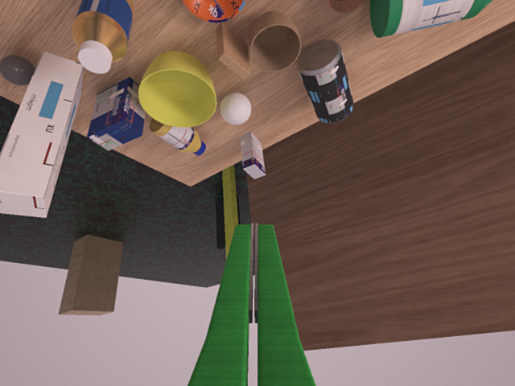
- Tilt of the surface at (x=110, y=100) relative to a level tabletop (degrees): 90 deg
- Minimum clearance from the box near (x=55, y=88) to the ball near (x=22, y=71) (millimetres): 6mm
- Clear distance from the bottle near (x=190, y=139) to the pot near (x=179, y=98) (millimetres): 8mm
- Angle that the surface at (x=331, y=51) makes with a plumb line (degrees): 0 deg
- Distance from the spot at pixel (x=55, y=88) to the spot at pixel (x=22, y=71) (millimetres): 56mm
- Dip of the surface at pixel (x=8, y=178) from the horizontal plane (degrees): 90 deg
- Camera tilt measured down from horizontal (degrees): 29 deg
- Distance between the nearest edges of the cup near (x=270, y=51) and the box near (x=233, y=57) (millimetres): 7mm
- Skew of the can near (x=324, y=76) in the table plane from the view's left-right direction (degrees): 65 deg
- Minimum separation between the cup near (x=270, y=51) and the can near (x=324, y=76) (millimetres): 19mm
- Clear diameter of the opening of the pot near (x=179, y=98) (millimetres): 111mm
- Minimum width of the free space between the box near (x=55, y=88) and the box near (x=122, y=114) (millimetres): 22mm
